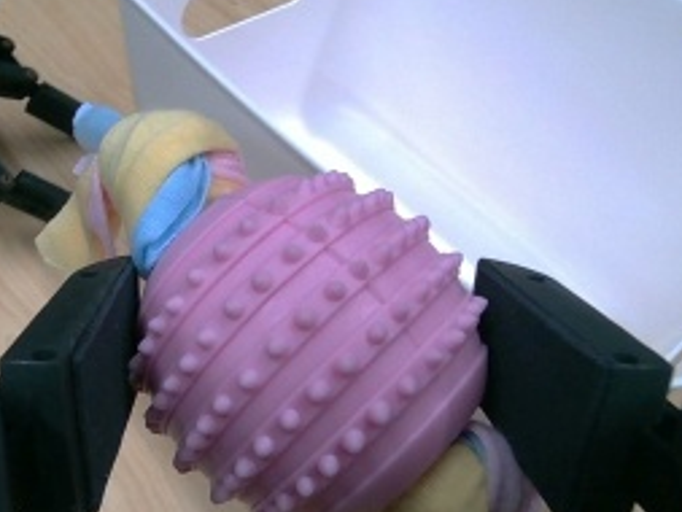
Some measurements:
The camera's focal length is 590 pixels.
Is the pink knobbly ball toy at (308, 348) at a shallower depth than the white bin at (553, 119)? True or false?
True.
Work out how far pixel (543, 157) is from the camera's viewpoint. Answer in a sentence.
The camera is 33.0 cm from pixel (543, 157).
Check: pixel (101, 343) nearer than 4 cm to camera? True or false?
False.
Give me the depth of pixel (292, 49). Answer in a sentence.
I'd say 35.3 cm.
does pixel (203, 254) sit closer to the lens than pixel (117, 44) does
True or false?
True.
Distance between the pink knobbly ball toy at (308, 348) and pixel (203, 254) please
Answer in a sentence.
My estimate is 2.1 cm.
hey which is further back, pixel (583, 435) or pixel (270, 136)
Tell me briefly.
Looks like pixel (270, 136).
